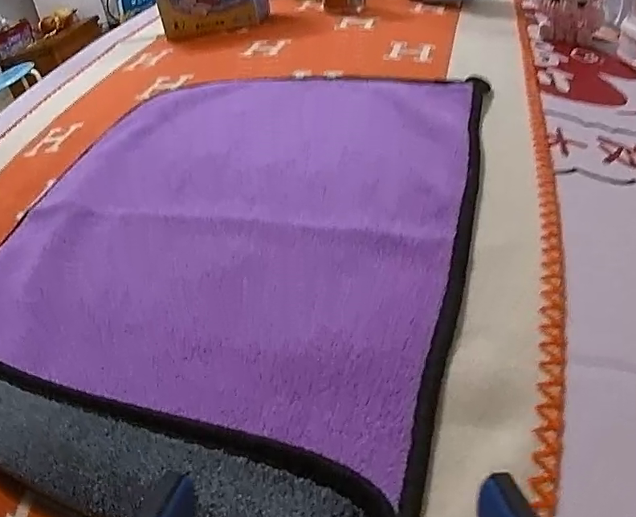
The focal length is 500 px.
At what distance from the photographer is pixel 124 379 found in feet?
0.639

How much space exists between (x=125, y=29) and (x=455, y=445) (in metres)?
0.781

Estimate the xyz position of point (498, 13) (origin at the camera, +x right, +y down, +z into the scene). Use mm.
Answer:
(217, -318, 534)

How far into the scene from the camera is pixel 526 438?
0.158m

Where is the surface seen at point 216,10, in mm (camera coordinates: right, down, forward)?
(-124, -309, 541)

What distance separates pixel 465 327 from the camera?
197mm

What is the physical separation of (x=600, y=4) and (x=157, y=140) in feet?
1.587

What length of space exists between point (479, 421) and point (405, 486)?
1.54 inches

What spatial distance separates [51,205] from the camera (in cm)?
30.6

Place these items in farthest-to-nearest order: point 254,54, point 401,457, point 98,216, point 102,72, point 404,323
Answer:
point 102,72, point 254,54, point 98,216, point 404,323, point 401,457

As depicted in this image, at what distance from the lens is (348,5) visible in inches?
21.33

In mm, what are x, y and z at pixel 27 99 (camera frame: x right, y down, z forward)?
(-375, -225, 540)

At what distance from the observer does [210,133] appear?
0.339m

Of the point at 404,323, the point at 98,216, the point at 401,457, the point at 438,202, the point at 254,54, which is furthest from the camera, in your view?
the point at 254,54

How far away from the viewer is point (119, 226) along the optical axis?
274 mm

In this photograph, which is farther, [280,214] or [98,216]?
[98,216]

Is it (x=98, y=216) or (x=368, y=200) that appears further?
(x=98, y=216)

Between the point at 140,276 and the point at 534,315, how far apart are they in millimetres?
190

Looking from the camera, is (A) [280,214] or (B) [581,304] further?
(A) [280,214]

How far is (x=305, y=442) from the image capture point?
0.541ft

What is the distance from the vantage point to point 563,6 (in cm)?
43.4

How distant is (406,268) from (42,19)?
10.329 feet

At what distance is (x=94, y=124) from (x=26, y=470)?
1.130 ft
